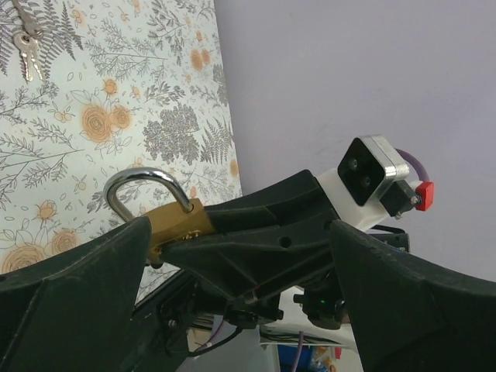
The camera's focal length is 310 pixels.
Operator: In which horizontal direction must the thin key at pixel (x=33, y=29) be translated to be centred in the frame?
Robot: right
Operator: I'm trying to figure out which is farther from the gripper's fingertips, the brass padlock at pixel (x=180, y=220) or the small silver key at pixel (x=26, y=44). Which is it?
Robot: the small silver key
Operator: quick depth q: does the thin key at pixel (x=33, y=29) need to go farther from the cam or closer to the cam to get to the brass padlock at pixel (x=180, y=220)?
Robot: closer
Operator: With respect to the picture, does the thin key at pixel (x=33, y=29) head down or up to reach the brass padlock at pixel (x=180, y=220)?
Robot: down
